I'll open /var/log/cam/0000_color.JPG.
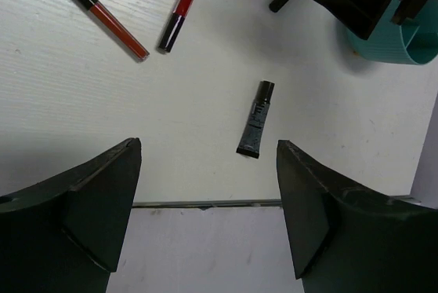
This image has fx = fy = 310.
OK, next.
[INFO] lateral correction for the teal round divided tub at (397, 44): right: 23 cm
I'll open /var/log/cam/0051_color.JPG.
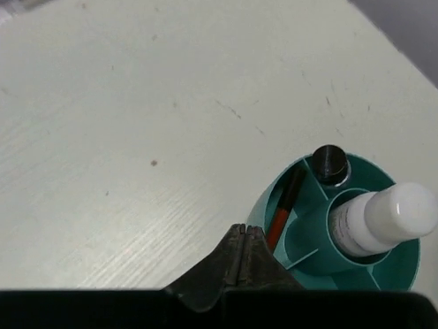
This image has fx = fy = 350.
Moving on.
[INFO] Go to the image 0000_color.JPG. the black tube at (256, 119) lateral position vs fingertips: right: 5 cm
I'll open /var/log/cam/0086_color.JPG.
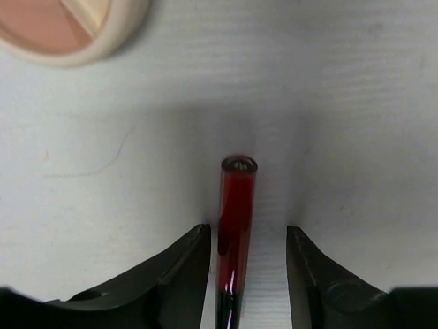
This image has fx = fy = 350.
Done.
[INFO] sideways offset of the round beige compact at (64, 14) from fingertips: left: 5 cm
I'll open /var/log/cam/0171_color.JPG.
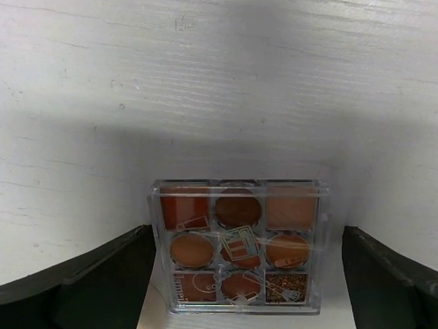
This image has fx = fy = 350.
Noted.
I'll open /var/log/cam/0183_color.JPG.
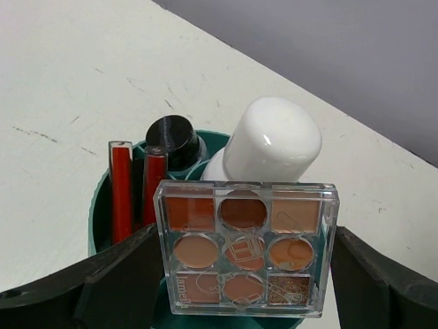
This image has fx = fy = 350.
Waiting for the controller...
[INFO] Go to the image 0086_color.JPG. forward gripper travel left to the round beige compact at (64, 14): 1 cm
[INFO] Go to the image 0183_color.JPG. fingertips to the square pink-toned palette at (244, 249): 1 cm
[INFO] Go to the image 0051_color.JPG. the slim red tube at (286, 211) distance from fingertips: 15 cm
